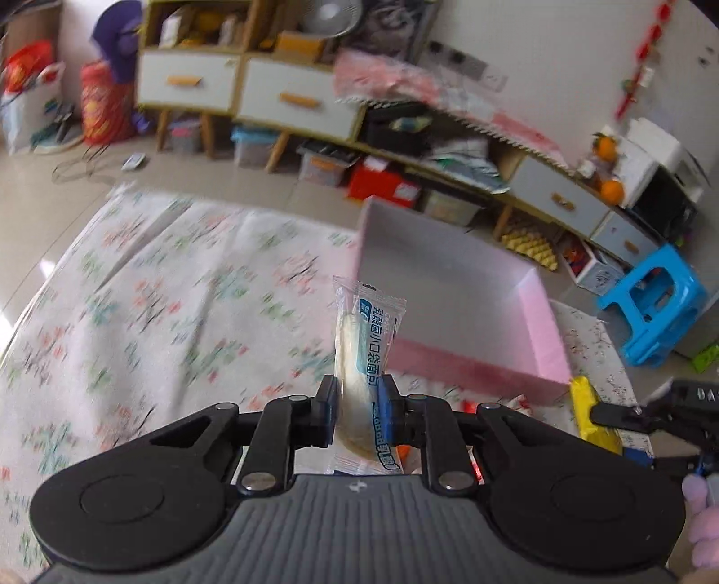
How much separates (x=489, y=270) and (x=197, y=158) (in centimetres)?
105.7

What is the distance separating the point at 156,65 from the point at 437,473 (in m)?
1.220

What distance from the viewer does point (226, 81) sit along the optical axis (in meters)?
0.789

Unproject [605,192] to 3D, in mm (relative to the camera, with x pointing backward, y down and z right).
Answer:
(-967, -436, 958)

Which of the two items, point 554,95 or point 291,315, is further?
point 554,95

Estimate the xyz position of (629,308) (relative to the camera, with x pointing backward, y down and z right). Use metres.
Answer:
(-1.050, 0.012, 1.137)

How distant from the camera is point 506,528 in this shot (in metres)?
0.044

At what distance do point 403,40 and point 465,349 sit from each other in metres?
1.095

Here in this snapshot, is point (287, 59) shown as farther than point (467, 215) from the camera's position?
No

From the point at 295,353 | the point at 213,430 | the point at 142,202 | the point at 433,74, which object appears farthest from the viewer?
the point at 433,74

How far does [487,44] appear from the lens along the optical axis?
0.859 metres

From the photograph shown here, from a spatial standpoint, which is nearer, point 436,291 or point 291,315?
point 291,315

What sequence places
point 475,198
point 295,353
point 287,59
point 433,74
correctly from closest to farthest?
point 295,353 → point 287,59 → point 433,74 → point 475,198

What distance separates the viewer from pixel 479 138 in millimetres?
964

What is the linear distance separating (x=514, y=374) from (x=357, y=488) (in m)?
0.279

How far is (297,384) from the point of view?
0.263m

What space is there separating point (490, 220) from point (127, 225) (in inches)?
49.78

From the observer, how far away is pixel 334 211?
1019mm

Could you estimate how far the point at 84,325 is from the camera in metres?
0.223

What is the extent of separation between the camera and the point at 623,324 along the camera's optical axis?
118.0 centimetres

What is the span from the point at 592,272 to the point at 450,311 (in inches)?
48.78

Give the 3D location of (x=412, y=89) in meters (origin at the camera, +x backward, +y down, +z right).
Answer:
(-0.819, -0.631, 0.163)

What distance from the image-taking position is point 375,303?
15.8cm
